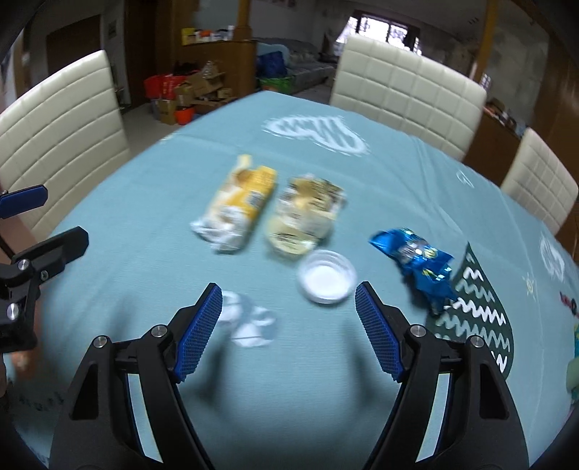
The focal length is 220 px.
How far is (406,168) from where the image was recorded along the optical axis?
0.963ft

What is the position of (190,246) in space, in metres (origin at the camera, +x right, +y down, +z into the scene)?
(-0.081, 0.011, 0.171)

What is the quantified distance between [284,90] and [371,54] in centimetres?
214.4

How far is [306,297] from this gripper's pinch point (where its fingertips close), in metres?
0.03

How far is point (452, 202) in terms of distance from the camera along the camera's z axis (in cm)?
25.8

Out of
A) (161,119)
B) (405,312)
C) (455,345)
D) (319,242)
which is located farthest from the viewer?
(161,119)

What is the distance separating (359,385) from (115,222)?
254 mm

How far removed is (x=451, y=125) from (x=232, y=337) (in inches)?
24.60

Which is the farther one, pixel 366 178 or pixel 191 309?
pixel 366 178

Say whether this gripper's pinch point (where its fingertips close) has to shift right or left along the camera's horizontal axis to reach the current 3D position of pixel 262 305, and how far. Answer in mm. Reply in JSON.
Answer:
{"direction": "left", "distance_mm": 19}

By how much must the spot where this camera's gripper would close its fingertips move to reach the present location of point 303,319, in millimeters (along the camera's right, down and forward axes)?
(9, 23, 15)

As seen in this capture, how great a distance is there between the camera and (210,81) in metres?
1.67

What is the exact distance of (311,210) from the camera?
172mm

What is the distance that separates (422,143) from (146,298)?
1.669 feet

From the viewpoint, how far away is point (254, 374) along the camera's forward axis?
116 mm

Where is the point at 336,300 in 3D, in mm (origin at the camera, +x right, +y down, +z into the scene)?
(34, 49, 151)

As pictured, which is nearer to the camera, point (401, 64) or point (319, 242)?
point (319, 242)

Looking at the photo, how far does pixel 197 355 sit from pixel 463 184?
44.0 cm

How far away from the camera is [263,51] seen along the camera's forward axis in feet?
6.37

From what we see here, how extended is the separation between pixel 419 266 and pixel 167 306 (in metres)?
0.19

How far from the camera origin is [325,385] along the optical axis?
0.377ft

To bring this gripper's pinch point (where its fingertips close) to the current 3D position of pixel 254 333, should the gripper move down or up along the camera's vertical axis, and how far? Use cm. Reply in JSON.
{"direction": "down", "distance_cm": 2.9}

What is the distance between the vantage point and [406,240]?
0.17m

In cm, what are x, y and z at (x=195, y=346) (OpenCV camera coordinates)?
(-3.7, 4.6, 7.5)

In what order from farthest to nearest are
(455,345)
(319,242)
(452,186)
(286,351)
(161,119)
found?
(161,119)
(452,186)
(319,242)
(286,351)
(455,345)

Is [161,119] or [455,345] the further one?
[161,119]

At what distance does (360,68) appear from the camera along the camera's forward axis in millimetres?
428
